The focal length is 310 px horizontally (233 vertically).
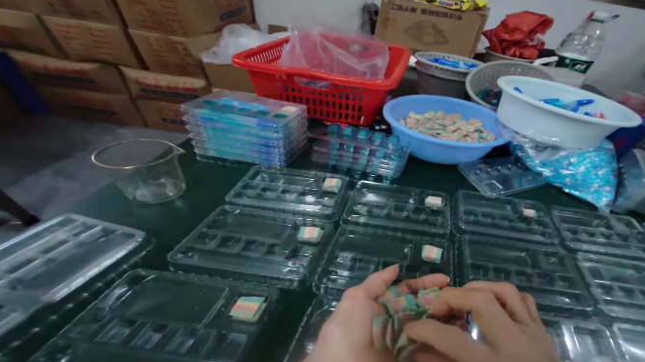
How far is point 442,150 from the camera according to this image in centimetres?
54.0

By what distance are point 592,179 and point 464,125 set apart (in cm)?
28.9

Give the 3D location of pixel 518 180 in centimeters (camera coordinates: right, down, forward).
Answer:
(40.2, 0.3, 56.7)

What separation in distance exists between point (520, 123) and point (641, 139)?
35.6 centimetres

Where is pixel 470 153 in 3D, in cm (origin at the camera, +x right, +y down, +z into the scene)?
(27.3, -6.8, 53.0)

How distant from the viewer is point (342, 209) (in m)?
0.450

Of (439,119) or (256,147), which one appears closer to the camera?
(256,147)

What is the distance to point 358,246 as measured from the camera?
398mm

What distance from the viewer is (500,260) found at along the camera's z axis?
1.209 ft

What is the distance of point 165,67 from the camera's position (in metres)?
1.529

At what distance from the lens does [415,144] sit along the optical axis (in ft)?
1.786

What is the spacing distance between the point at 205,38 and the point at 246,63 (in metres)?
0.961

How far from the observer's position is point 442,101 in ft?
2.006

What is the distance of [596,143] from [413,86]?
567mm

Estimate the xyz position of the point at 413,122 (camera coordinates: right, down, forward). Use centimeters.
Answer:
(19.9, -17.5, 65.5)

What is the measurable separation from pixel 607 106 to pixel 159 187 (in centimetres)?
83.3

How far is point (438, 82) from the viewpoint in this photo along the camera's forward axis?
84.7cm

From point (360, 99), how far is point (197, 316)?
54.0 cm

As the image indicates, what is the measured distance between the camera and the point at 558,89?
0.531 metres
